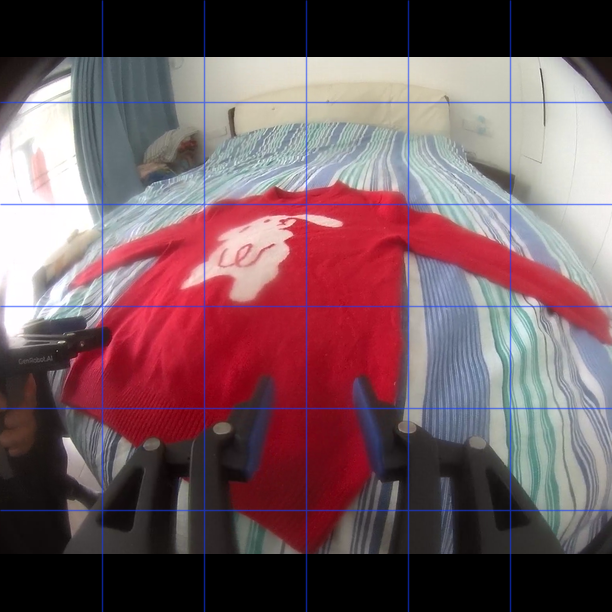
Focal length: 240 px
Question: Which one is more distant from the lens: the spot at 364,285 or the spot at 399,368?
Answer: The spot at 364,285

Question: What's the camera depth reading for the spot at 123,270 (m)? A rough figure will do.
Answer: 0.33 meters

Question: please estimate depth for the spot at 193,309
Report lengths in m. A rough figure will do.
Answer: 0.22 meters

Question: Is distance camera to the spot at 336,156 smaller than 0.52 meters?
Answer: No

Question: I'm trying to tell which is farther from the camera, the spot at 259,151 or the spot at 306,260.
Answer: The spot at 259,151

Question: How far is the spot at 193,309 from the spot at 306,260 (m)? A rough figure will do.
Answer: 0.13 meters

